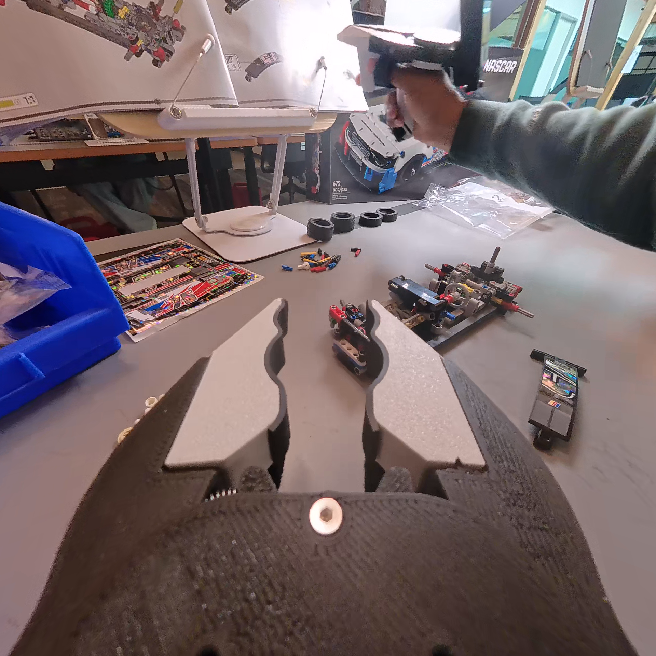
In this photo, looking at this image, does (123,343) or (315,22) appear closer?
(123,343)

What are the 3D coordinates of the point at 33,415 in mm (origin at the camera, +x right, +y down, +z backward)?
(-212, 63, -199)

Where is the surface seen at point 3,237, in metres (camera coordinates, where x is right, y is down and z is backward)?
(-0.306, -0.086, -0.260)

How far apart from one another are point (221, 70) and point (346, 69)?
22.7 cm

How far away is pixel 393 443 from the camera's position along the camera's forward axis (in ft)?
0.222

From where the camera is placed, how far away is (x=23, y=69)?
24.9 cm

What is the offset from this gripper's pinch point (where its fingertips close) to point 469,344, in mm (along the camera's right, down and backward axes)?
(138, 31, -116)

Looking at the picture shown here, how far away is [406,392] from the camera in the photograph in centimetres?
8.1

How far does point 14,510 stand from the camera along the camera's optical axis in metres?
0.153

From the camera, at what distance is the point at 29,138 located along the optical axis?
1.191 metres

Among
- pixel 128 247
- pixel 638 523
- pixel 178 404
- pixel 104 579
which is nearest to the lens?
pixel 104 579

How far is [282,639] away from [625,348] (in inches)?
14.83

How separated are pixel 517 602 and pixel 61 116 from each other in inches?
17.23

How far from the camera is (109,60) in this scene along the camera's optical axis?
26.7 cm

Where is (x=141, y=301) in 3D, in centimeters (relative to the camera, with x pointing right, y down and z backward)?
(-21.0, -2.9, -31.0)

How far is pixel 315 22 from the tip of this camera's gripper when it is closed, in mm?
486

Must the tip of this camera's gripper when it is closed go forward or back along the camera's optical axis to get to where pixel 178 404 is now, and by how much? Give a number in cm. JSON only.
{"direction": "back", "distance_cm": 7.6}

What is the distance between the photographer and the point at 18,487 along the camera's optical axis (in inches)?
6.39

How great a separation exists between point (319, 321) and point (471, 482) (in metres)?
0.239

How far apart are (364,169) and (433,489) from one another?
2.106 ft

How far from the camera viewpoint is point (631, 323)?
29.9 centimetres

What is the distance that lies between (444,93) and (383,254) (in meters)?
0.208

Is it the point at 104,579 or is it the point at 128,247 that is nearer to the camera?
the point at 104,579

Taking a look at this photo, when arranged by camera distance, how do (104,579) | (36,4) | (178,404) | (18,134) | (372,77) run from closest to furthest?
1. (104,579)
2. (178,404)
3. (36,4)
4. (18,134)
5. (372,77)

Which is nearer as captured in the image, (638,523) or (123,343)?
(638,523)

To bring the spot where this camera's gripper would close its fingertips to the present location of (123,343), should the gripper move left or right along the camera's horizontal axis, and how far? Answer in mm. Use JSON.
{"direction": "left", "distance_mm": 191}

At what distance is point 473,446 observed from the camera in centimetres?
6.7
